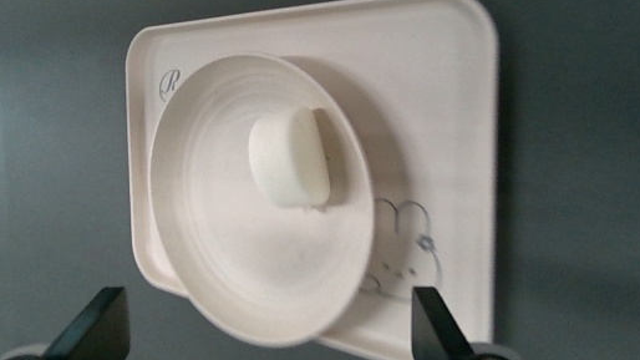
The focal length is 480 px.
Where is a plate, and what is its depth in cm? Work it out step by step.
Location: (270, 272)
Edges: (230, 56), (294, 344)
Size in the image = √((294 − 230)² + (344 − 56)²) = 295 px
True size ≈ 19.8 cm
Depth = focal length × true size ÷ size in the image = 480 × 19.8 ÷ 295 = 32.2 cm
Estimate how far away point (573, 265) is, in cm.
24.1
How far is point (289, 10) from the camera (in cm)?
32.4
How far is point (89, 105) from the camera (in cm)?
47.7
